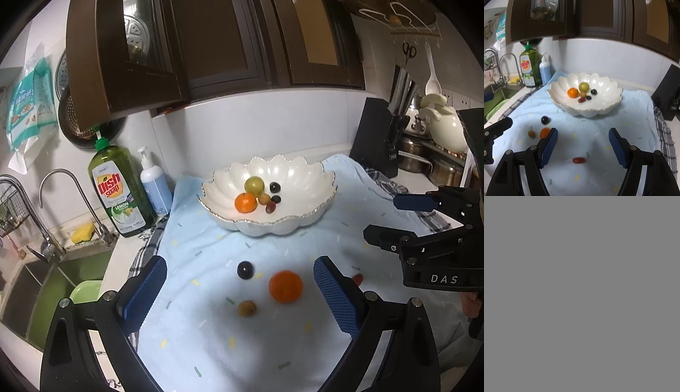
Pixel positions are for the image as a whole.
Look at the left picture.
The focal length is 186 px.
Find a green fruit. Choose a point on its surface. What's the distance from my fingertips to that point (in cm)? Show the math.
Where the fingertips would meet: at (239, 253), depth ≈ 13.1 cm
Green fruit: at (253, 184), depth ≈ 41.9 cm
Ahead = object depth - fingertip depth = 41.9 - 13.1 = 28.8 cm
Right of the fingertips ≈ 3.2 cm
Down from the fingertips ≈ -8.2 cm
Distance = √(ahead² + right² + down²) = √(28.8² + 3.2² + (-8.2)²) = 30.1 cm
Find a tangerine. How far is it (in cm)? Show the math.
Pixel: (245, 202)
Edge pixels: (236, 208), (255, 197)
Apparent size = √((255 - 236)² + (208 - 197)²) = 22 px
Physical size ≈ 4.7 cm
Distance = focal length · physical size / apparent size = 186 · 4.7 / 22 = 39.7 cm
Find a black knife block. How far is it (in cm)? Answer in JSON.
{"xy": [378, 138], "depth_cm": 38.4}
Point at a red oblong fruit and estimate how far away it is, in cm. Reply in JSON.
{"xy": [358, 277], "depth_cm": 20.9}
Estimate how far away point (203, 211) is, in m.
0.443
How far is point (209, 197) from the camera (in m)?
0.396
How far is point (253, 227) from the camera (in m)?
0.279
